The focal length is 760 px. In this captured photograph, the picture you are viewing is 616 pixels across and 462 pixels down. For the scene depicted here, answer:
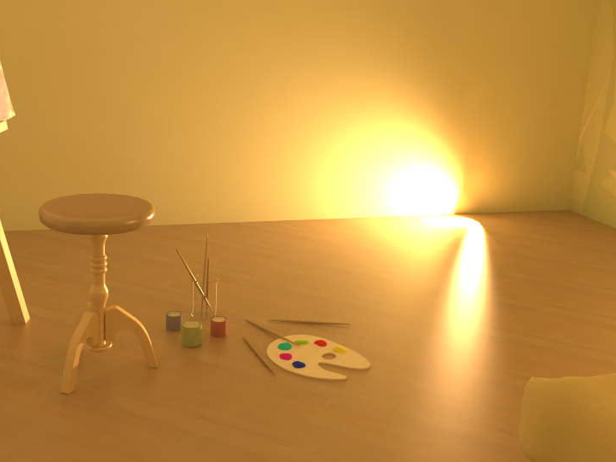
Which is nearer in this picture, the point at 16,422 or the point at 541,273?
the point at 16,422

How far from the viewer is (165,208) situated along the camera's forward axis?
4.15 m

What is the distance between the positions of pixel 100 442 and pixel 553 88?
12.2ft

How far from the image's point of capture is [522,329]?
3.03 m

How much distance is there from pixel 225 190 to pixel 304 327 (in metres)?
1.51

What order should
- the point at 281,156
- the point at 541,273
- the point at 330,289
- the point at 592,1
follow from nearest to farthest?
1. the point at 330,289
2. the point at 541,273
3. the point at 281,156
4. the point at 592,1

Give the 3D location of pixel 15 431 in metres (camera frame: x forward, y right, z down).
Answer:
(2.12, -0.81, 0.55)

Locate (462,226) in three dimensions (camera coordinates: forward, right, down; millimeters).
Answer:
(4496, 922, -26)

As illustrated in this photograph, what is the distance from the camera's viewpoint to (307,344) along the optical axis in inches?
109

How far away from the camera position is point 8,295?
276cm

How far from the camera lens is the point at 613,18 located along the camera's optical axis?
4.60 m

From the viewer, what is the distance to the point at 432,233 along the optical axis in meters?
4.31

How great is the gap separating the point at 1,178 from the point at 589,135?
354cm

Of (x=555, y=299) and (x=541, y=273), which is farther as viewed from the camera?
(x=541, y=273)

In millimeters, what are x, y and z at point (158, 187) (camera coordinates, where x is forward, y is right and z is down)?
(4102, -811, -236)

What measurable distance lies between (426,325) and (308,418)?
0.88 m

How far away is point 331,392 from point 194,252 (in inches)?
59.2

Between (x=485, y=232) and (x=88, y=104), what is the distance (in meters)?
2.32

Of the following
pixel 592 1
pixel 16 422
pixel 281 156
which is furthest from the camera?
pixel 592 1

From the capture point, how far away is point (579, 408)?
1.57 m

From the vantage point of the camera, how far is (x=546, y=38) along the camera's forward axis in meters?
4.65

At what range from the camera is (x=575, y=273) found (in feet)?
12.3

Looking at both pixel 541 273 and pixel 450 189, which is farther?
pixel 450 189
